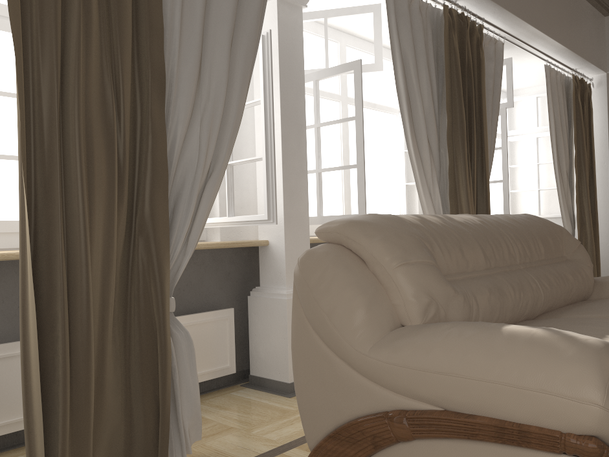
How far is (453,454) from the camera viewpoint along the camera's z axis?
1535 mm

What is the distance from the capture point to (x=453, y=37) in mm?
3531

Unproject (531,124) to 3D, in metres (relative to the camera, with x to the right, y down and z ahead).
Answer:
(2.43, -1.11, 6.18)

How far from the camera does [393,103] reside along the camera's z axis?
476 cm

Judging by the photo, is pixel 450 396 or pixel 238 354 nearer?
pixel 450 396

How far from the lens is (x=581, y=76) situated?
5456 mm

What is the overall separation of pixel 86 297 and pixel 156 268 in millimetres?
287

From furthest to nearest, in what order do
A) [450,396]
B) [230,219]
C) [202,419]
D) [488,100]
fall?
[488,100], [230,219], [202,419], [450,396]

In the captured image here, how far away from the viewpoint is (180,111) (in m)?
2.13

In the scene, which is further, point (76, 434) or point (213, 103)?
point (213, 103)

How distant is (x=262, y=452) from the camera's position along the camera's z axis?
2193 mm

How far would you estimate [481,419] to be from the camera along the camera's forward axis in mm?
1466

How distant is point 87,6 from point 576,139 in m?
4.74

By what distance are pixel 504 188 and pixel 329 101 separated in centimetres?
167

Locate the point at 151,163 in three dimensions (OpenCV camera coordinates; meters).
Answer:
(-0.52, -0.22, 1.95)

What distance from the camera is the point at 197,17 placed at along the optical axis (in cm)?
217

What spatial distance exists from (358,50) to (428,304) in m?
3.03

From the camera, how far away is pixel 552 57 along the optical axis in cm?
486

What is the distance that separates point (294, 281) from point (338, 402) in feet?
1.43

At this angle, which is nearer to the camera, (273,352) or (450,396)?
(450,396)

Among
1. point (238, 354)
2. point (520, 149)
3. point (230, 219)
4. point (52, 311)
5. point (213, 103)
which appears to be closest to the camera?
point (52, 311)

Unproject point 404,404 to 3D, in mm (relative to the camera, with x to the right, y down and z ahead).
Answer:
(284, 503, 1638)

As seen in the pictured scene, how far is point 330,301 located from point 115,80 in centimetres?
101
